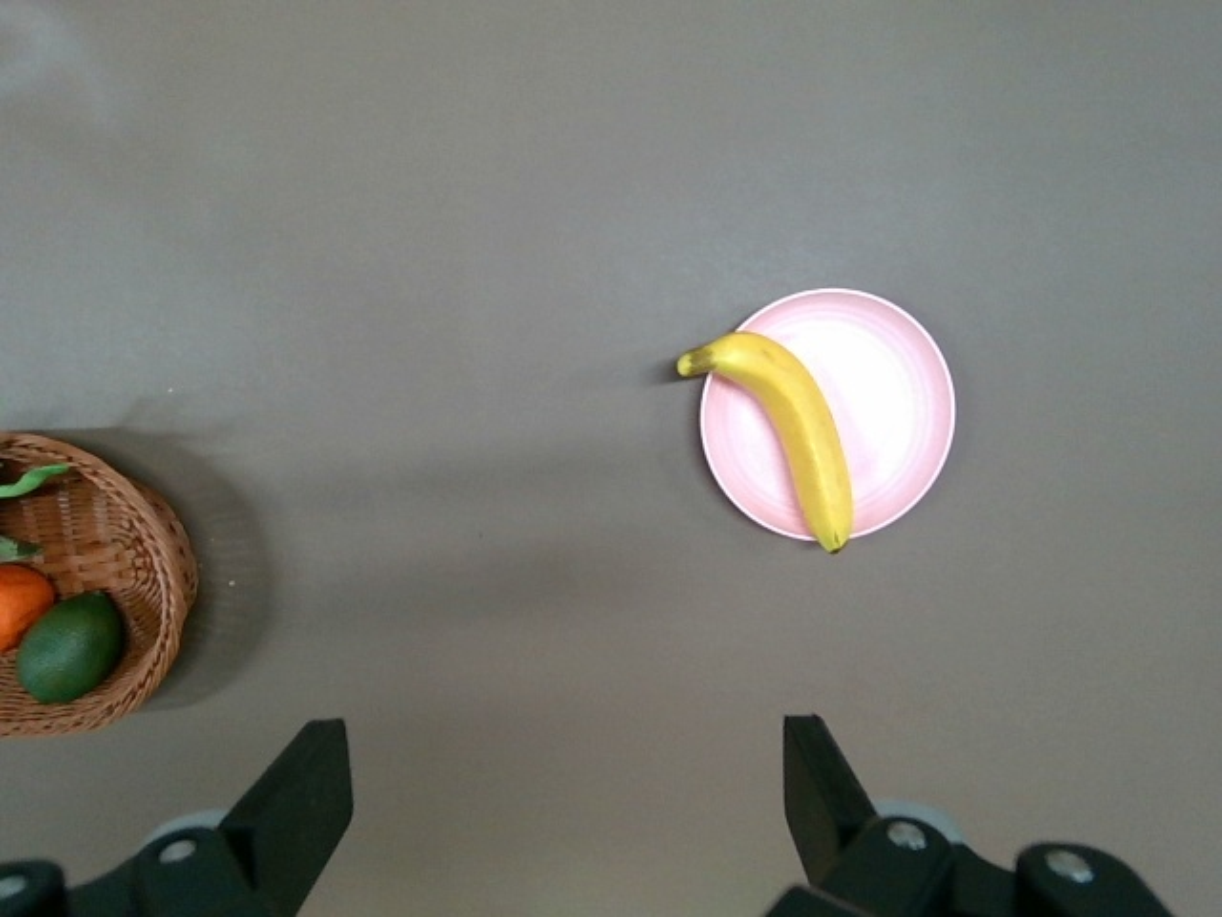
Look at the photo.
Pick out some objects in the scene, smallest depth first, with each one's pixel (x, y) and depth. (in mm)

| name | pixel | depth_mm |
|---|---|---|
| yellow banana | [795, 405] | 552 |
| green avocado | [77, 642] | 573 |
| pink plate | [886, 384] | 580 |
| orange fruit | [25, 595] | 587 |
| brown wicker basket | [96, 528] | 621 |

